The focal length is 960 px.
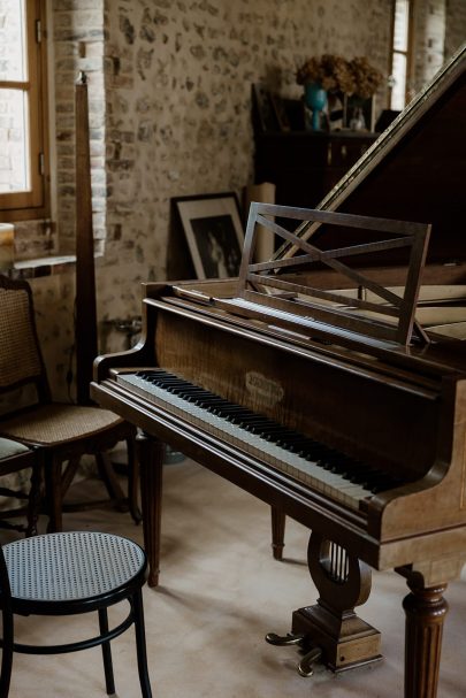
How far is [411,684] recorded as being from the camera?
2281 millimetres

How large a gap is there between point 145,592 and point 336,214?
1.71m

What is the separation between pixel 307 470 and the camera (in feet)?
7.80

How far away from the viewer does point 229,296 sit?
3258 mm

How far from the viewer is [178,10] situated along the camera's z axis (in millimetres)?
5137

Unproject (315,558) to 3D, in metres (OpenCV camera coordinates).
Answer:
(0.27, 0.67, 3.08)

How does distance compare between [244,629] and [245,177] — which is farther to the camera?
[245,177]

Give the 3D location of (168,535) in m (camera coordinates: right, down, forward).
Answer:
(-0.28, 0.80, 4.10)

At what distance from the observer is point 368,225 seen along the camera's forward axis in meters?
2.49

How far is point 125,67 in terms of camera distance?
190 inches

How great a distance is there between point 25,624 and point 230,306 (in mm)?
1348

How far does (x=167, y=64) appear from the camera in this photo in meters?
5.12

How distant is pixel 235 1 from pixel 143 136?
45.9 inches

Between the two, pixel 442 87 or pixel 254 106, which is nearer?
pixel 442 87

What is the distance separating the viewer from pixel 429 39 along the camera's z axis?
27.5 ft

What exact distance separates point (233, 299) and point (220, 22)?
2891 mm

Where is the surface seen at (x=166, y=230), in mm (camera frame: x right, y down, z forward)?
(-368, -654, 5293)

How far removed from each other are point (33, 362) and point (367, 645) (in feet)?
6.40

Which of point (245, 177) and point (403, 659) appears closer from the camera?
point (403, 659)

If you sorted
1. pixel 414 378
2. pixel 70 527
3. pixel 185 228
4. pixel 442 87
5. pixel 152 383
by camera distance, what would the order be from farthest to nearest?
1. pixel 185 228
2. pixel 70 527
3. pixel 152 383
4. pixel 442 87
5. pixel 414 378

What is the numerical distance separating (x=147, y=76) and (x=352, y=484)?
3297 mm

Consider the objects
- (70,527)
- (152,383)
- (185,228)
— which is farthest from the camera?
(185,228)

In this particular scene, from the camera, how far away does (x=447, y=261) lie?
3.56 m
